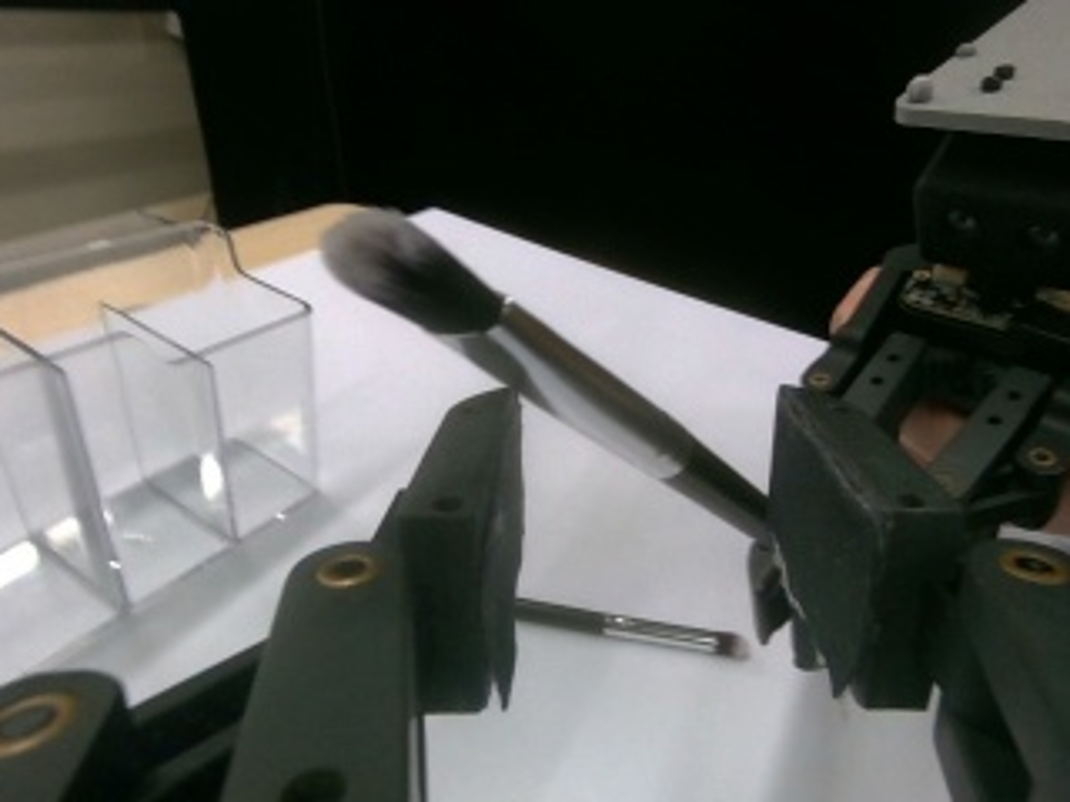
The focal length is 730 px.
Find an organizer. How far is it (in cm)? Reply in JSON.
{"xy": [91, 436], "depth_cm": 20.2}
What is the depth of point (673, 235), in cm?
106.5
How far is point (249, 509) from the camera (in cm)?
26.8
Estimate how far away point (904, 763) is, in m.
0.24
